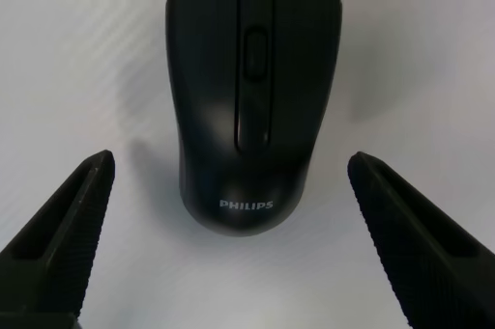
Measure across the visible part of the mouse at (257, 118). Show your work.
Physical size ≈ 5.2 cm
Opposite edges: (176, 118), (322, 118)
Size in pixels = 322 - 176 = 146 px
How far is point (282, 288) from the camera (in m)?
0.188
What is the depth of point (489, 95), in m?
0.133
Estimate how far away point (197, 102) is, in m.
0.107
